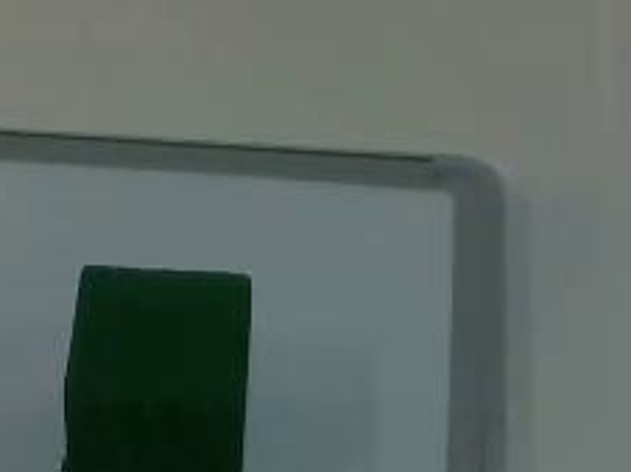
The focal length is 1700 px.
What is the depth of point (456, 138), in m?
0.607
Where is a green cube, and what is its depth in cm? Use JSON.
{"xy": [160, 339], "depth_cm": 45.8}
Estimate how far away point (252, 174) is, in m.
0.590
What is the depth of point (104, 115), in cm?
61.8
